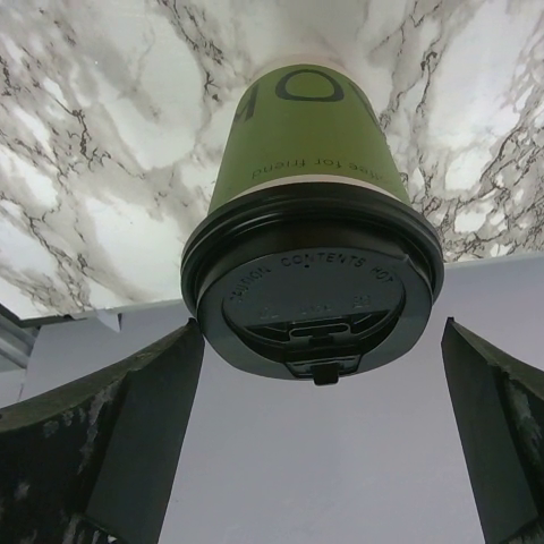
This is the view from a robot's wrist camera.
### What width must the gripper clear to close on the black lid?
~0.080 metres

